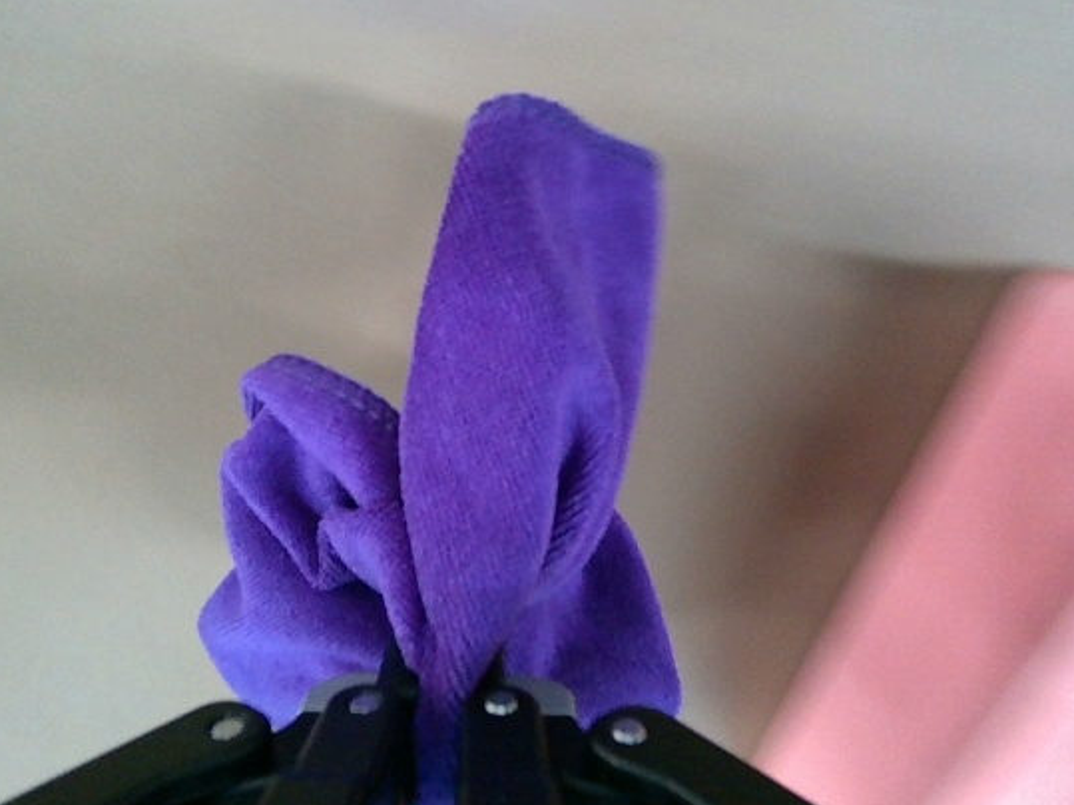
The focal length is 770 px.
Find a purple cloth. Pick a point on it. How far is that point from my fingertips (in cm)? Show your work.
Where the fingertips would meet: pixel (456, 646), depth ≈ 16.4 cm
Purple cloth: pixel (451, 527), depth ≈ 13.1 cm
Forward = object depth - fingertip depth = 13.1 - 16.4 = -3.3 cm
Right of the fingertips ≈ 0.1 cm
Down from the fingertips ≈ -3.2 cm
Straight-line distance = √(forward² + right² + down²) = √((-3.3)² + 0.1² + (-3.2)²) = 4.6 cm
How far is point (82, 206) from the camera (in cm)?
26.1
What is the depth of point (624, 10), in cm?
23.5
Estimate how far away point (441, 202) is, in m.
0.260
